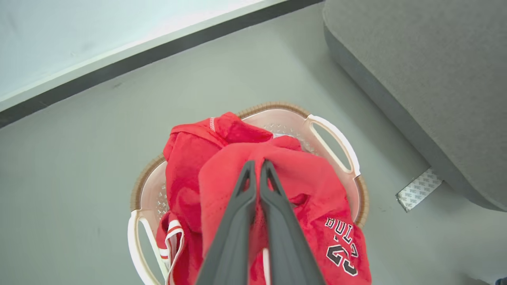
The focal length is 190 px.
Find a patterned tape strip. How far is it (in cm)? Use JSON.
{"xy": [418, 189], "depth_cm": 42.7}
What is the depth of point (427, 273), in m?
0.367
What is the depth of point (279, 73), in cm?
54.2
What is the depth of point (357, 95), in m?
0.517
